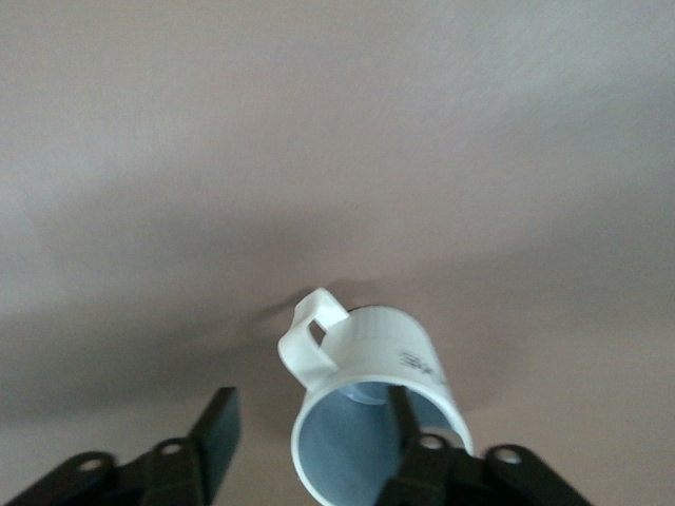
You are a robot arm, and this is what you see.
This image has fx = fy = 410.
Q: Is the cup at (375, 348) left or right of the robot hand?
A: right
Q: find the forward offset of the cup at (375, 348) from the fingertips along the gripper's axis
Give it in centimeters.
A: 3.6
